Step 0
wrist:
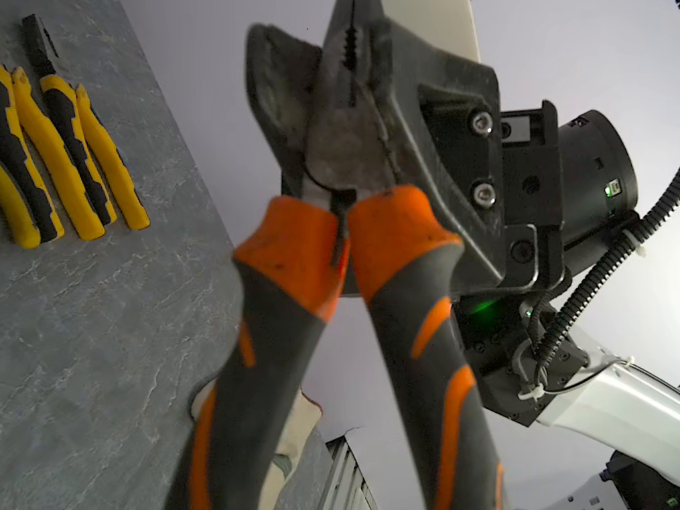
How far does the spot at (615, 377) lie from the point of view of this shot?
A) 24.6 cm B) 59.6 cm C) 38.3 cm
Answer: A
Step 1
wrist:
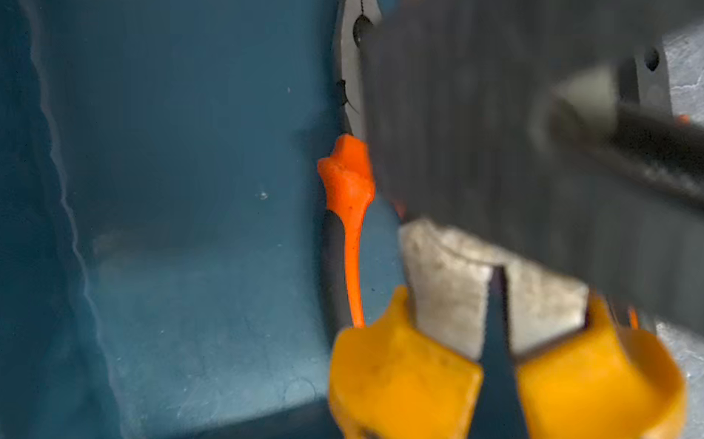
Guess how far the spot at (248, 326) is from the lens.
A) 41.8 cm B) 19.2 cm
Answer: B
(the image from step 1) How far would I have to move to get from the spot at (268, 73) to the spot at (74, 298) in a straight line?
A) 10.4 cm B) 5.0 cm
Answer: A
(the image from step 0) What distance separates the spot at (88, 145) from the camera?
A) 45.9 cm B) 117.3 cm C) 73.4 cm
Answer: A
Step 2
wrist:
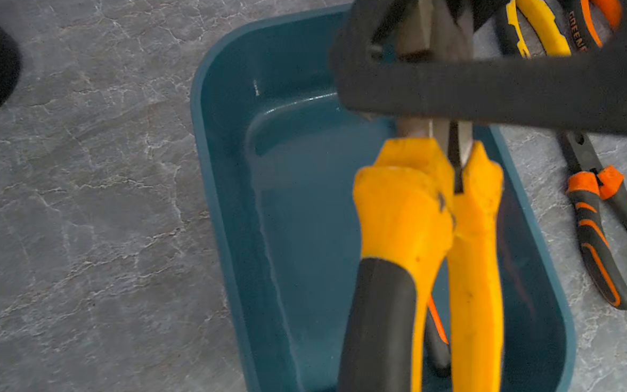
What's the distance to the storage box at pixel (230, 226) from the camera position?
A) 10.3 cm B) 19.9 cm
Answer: B
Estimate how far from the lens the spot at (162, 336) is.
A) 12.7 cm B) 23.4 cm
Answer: B
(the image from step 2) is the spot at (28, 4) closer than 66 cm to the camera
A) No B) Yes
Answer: B
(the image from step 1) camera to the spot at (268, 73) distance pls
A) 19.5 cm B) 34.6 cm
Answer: A
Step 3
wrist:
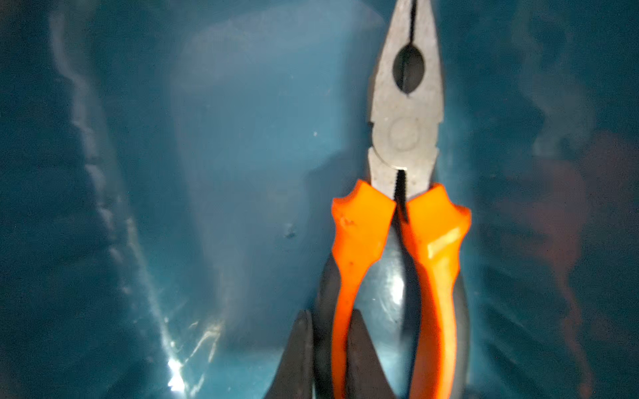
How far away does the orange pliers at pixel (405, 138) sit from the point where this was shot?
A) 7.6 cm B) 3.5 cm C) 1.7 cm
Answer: A
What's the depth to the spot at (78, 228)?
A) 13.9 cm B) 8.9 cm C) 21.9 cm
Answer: B
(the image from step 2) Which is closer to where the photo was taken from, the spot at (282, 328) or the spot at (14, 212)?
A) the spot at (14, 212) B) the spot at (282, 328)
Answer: B
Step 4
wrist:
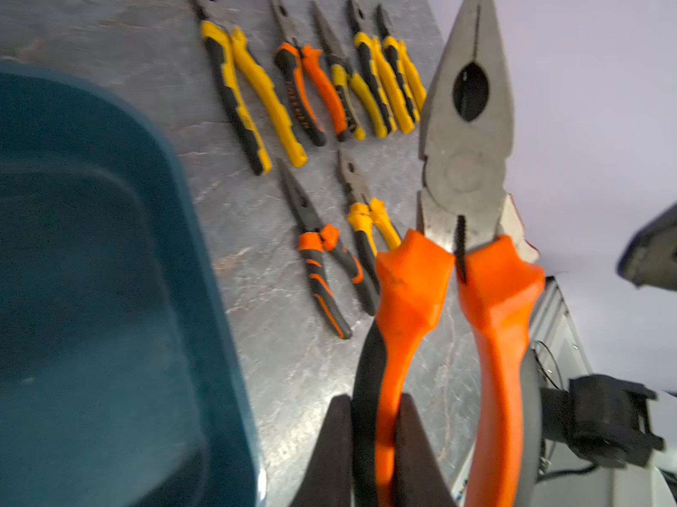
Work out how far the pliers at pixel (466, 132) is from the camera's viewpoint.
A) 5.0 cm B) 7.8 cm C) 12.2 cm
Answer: B
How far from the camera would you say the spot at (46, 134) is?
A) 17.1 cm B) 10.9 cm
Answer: A
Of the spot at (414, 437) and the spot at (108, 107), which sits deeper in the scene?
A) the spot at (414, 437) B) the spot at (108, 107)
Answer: B
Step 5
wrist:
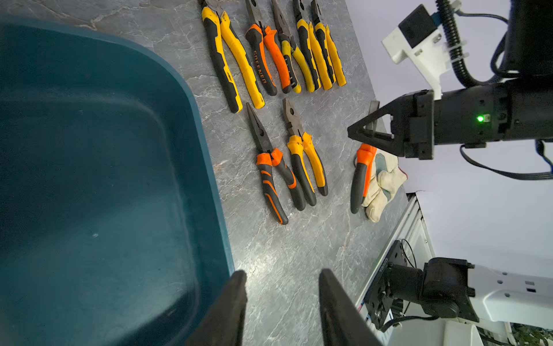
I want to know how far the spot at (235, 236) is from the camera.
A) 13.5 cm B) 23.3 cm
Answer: B
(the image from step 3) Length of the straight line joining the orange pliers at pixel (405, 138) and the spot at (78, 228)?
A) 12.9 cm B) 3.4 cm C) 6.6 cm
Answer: A
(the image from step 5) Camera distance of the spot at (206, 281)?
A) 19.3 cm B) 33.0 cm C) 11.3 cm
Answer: A
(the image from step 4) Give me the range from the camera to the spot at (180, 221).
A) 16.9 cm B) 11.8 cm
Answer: A
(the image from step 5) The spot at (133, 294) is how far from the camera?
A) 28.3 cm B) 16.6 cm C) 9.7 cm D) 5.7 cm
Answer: B
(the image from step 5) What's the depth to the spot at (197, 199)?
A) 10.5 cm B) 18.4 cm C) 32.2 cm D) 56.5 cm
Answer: B
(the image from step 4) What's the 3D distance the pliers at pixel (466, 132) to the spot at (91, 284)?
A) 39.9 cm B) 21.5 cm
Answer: B
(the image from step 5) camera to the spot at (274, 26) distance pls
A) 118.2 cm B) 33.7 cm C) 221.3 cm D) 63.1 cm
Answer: B
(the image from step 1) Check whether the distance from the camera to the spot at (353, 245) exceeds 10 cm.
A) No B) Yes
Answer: B
